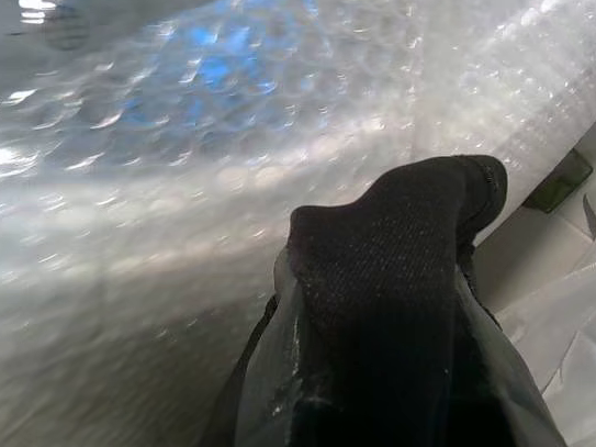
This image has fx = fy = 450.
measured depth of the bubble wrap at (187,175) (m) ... 0.117
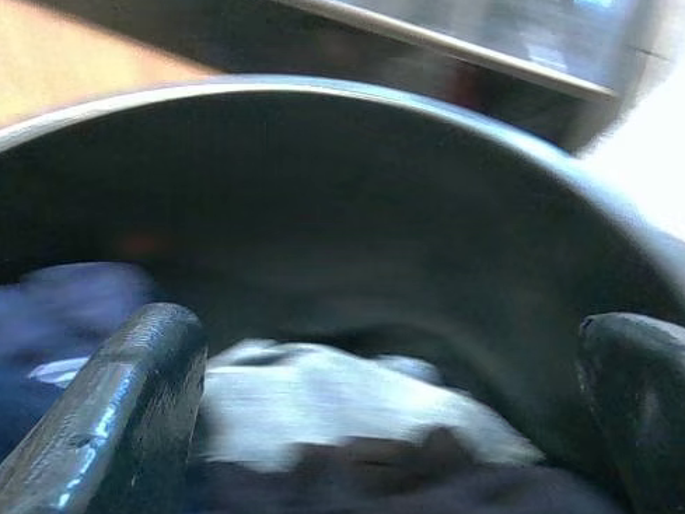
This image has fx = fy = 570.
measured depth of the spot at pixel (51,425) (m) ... 0.065
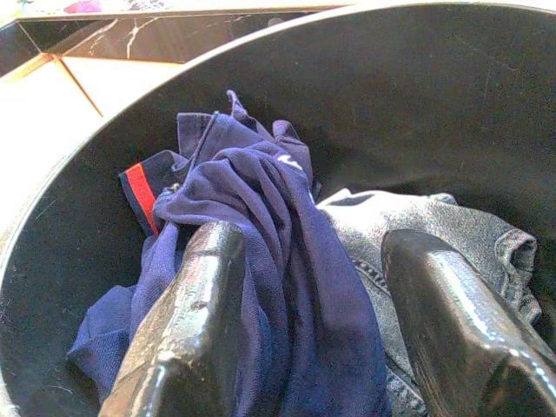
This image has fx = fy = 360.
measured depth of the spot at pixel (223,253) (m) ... 0.078
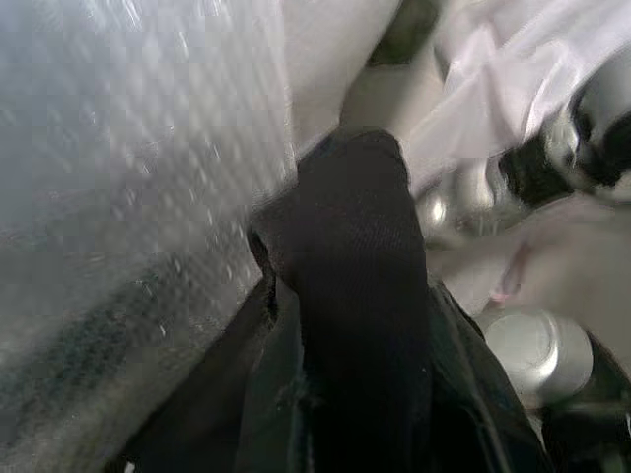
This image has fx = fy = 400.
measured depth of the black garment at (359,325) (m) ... 0.067
